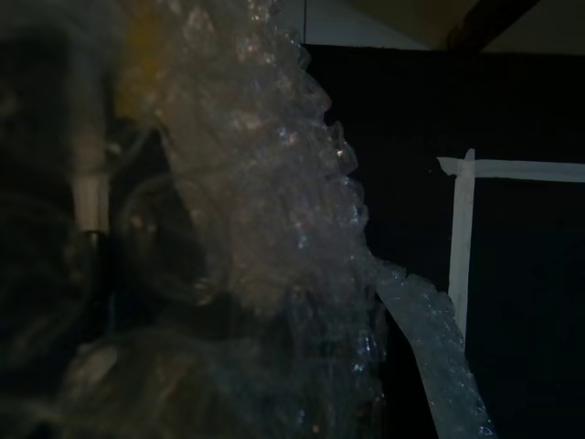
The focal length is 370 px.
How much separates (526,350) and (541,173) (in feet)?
0.993

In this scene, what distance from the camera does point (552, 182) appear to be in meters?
0.628

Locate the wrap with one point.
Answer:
[274, 229]

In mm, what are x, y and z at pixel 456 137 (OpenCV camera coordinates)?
(270, -124, 603)

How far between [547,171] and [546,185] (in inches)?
1.21

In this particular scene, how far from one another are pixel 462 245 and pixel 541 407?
30.4 centimetres

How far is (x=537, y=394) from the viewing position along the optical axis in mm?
618

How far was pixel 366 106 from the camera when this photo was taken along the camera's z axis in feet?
1.974

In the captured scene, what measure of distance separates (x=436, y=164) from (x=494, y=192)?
120 millimetres

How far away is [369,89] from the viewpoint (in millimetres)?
604

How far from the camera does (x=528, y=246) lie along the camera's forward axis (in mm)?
627

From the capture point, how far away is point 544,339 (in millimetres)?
624

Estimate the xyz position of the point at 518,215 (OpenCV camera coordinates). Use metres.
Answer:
(0.389, 0.004, 0.627)

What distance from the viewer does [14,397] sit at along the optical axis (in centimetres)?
11.9

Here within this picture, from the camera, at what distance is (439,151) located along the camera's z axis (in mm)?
606
